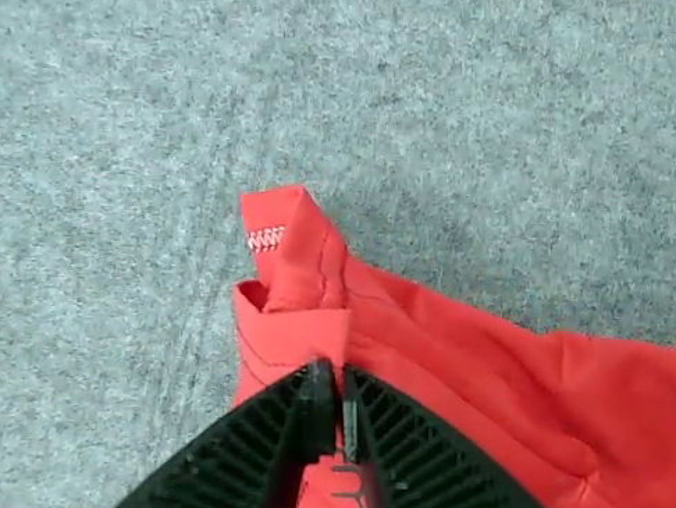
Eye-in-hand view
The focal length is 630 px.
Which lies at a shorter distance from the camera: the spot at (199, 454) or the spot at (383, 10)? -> the spot at (199, 454)
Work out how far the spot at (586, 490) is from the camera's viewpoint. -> 198 millimeters
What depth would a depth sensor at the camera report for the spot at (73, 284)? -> 242 millimeters
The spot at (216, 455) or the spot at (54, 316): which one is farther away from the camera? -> the spot at (54, 316)
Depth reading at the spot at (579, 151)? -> 243 millimeters
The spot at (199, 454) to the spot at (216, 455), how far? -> 3 millimeters
